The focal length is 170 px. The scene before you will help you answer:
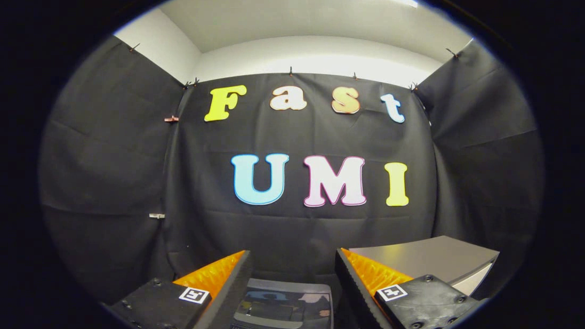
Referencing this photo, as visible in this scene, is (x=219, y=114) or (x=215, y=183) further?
(x=219, y=114)

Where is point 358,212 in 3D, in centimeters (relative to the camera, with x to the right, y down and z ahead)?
(36.7, 29.7, 88.2)

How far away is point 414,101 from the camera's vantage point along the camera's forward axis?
1076 mm

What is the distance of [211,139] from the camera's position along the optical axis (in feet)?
3.275

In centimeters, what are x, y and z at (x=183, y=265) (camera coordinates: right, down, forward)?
(-69.4, 69.7, 74.8)

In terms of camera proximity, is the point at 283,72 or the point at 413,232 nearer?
the point at 413,232

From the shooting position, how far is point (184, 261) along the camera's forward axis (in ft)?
2.502

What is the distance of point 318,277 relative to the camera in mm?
763

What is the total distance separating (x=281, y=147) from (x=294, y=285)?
0.786m

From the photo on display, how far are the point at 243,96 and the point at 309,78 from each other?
0.493 m

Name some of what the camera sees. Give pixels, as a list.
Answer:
- grey tabletop (428, 256)
- washing machine (283, 324)

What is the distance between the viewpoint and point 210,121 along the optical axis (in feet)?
3.407

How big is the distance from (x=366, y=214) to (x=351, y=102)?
844 mm

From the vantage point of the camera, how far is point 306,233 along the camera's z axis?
84.9cm

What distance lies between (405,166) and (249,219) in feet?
3.262

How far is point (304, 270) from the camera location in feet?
2.554

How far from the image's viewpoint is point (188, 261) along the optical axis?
773 millimetres

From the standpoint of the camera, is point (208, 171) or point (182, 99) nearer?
point (208, 171)
